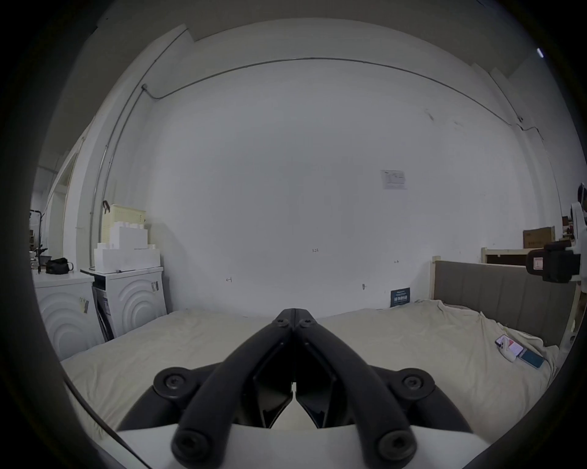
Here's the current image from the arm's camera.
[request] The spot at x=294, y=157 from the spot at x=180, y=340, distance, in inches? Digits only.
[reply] 55.7
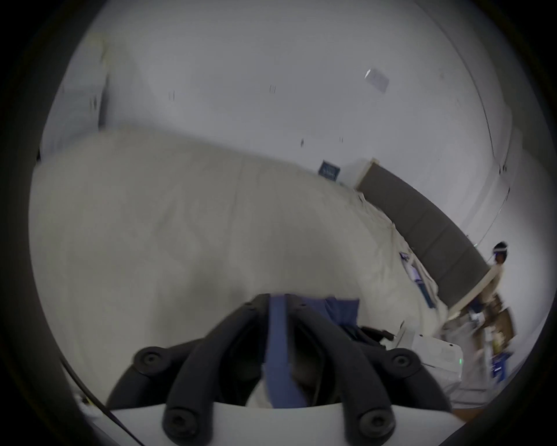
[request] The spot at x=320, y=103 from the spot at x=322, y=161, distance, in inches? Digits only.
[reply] 17.5
